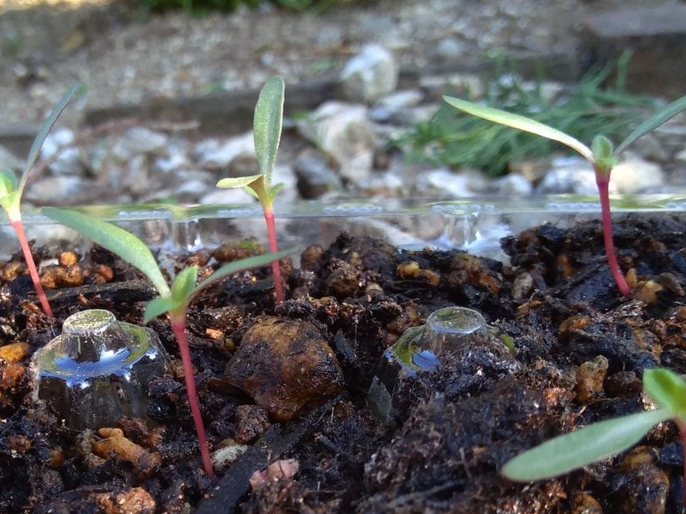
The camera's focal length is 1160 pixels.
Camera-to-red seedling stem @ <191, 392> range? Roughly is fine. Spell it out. Fourteen centimetres.
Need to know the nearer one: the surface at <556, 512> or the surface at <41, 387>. The surface at <556, 512>.
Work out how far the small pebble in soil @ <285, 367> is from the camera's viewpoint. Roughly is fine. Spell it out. Fifteen centimetres.
